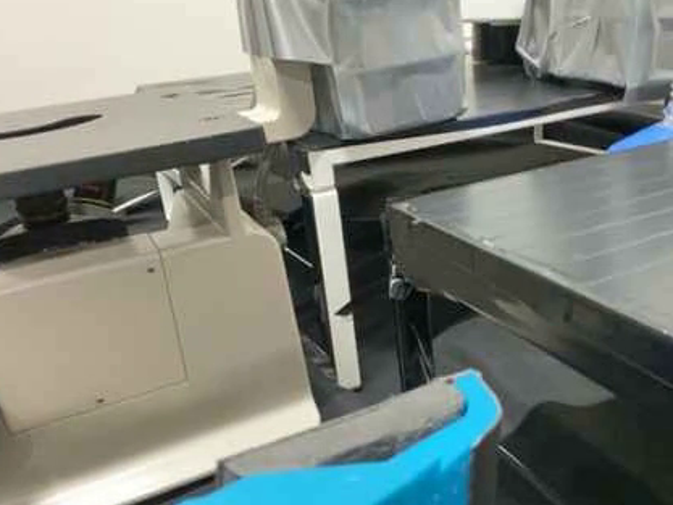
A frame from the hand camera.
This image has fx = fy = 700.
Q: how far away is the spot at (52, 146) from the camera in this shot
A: 0.333m.
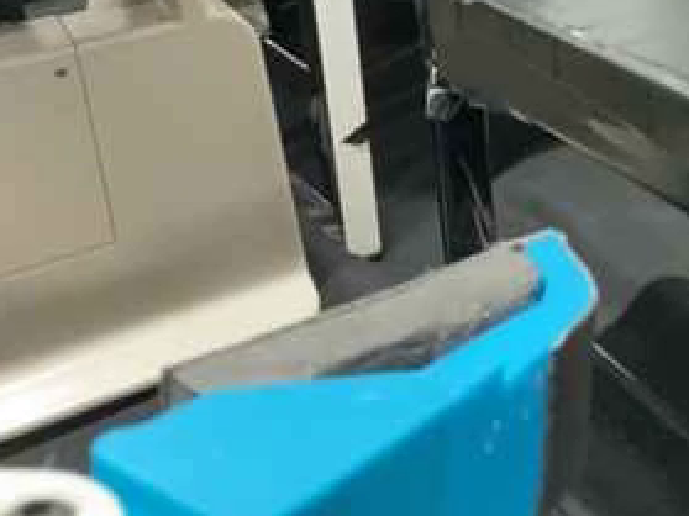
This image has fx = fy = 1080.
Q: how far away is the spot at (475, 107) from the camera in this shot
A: 0.285m.
